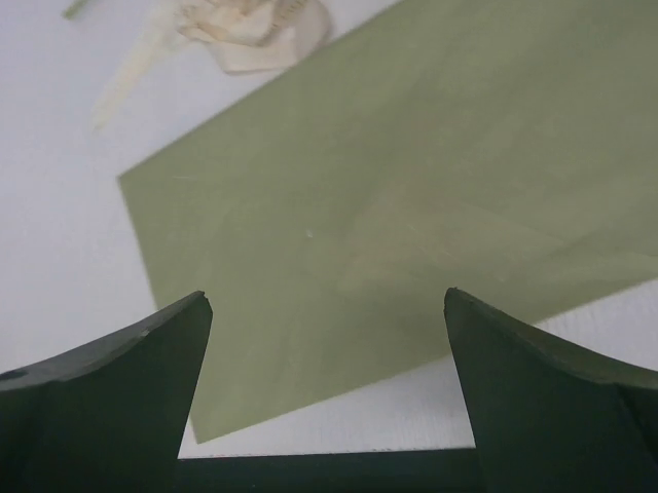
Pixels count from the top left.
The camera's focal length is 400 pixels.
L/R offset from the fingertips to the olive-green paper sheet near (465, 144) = 10.0 cm right
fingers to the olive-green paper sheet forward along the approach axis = 16.5 cm
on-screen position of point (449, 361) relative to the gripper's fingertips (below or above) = below
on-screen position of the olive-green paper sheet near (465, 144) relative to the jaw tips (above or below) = above
